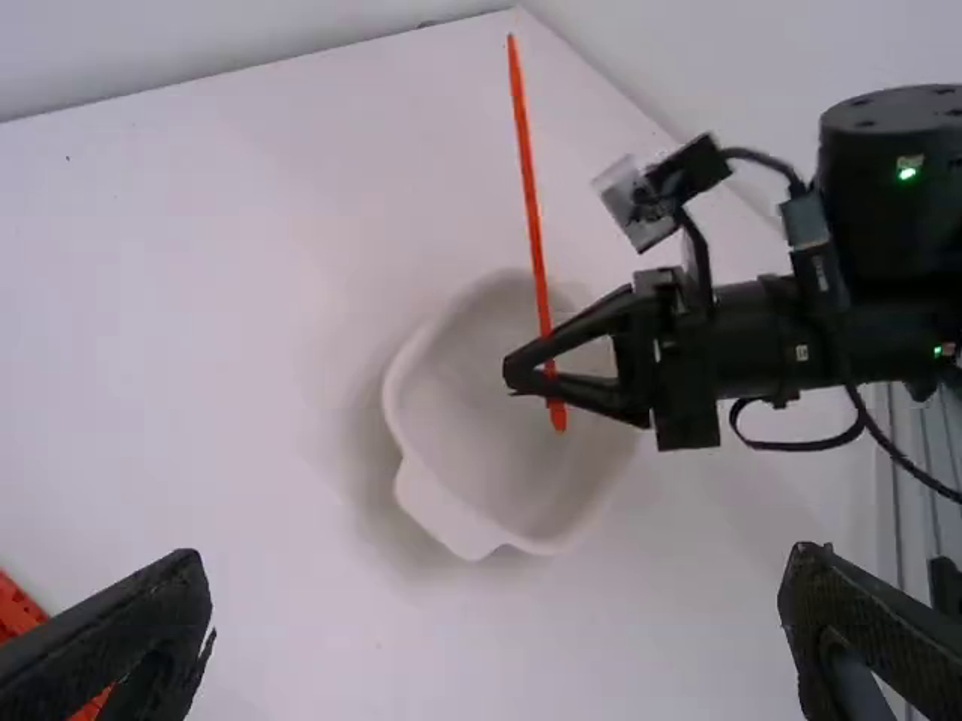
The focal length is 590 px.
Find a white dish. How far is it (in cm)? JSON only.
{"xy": [489, 479], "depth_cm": 34.9}
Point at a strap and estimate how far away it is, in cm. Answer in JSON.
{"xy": [789, 443], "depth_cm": 51.1}
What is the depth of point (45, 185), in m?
0.317
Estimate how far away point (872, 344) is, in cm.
25.3
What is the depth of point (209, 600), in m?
0.095
